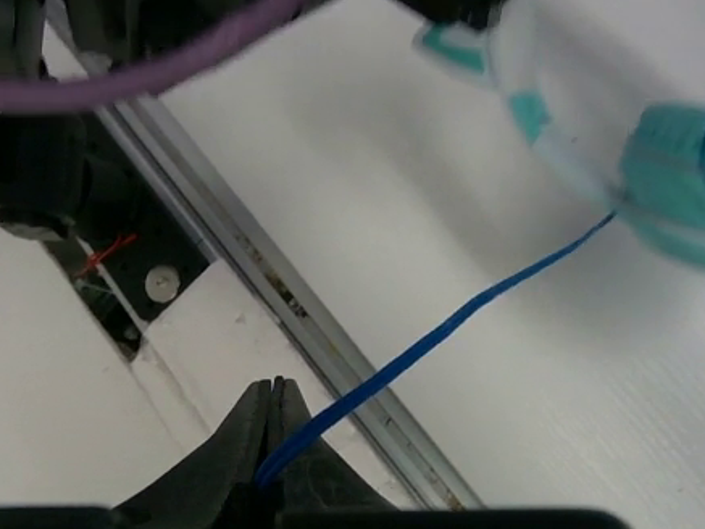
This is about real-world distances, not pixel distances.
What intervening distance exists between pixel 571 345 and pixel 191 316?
263 millimetres

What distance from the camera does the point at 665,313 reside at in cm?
38.1

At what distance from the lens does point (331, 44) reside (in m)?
0.47

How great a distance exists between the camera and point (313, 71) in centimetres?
46.8

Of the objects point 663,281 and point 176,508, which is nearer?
point 176,508

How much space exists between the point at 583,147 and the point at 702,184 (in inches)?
6.97

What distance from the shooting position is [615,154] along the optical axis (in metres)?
0.40

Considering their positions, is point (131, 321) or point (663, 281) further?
point (131, 321)

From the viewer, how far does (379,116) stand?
0.45 metres

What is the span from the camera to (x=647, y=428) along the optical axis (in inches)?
14.76

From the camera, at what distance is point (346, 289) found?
43.9cm

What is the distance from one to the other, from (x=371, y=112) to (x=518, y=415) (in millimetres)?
224

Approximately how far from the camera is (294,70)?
473 mm

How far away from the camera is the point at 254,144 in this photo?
47.5cm

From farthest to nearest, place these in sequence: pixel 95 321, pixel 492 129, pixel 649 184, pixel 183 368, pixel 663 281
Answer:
1. pixel 95 321
2. pixel 183 368
3. pixel 492 129
4. pixel 663 281
5. pixel 649 184

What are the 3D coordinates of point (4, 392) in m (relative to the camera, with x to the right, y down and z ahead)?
(-0.297, 0.109, 0.513)

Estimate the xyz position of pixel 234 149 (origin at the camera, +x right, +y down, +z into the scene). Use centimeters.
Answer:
(-8.9, -8.6, 48.0)

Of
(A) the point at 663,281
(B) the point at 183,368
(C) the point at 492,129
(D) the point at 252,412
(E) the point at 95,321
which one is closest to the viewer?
(D) the point at 252,412

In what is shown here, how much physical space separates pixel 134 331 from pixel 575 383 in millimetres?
320

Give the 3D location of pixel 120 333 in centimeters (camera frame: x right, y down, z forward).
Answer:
(-18.5, 5.4, 49.1)

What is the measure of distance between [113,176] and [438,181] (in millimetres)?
235

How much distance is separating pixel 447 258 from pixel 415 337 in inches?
2.18
